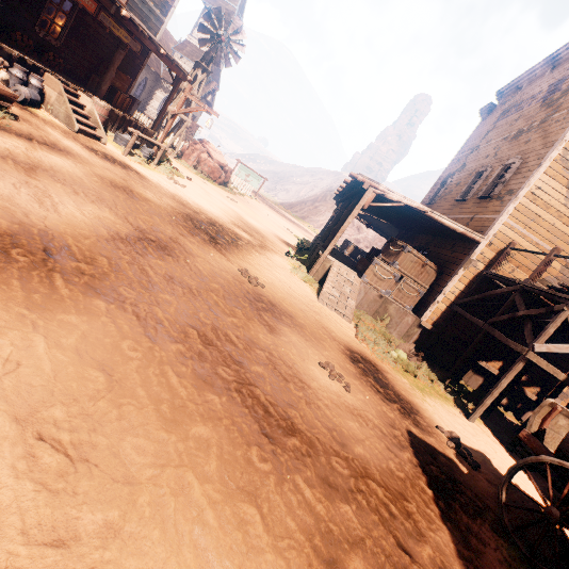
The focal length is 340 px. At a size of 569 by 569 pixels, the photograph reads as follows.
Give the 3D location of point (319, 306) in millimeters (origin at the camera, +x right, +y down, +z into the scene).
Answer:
(881, 534, 8779)

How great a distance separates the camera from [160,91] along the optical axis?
114 ft

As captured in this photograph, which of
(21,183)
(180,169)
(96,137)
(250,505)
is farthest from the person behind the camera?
(180,169)

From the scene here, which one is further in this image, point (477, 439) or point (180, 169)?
point (180, 169)

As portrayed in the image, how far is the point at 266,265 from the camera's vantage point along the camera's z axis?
9.32 m

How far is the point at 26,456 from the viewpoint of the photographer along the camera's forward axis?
1.76m

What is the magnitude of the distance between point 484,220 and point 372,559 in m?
11.4

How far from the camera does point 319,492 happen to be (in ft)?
9.29

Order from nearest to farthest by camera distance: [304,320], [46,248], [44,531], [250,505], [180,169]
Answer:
[44,531] → [250,505] → [46,248] → [304,320] → [180,169]

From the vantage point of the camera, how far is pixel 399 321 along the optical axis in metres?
11.4

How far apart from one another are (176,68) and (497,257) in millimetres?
13603

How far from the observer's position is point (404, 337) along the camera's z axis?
11.5m

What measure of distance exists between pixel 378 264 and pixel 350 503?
8.88 m

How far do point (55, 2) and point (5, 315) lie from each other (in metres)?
19.8

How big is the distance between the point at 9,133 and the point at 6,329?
5.59 meters

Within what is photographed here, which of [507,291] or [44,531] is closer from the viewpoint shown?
[44,531]

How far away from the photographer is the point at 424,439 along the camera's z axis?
5.23m

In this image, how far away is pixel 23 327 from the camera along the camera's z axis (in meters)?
2.44

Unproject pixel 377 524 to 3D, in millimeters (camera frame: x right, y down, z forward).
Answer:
(771, 1982, 2951)

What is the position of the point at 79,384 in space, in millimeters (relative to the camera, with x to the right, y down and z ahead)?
(-1373, 659, 2306)

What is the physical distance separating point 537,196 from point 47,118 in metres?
14.2

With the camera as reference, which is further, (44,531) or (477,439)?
(477,439)

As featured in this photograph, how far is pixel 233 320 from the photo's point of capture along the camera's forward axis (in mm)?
4738
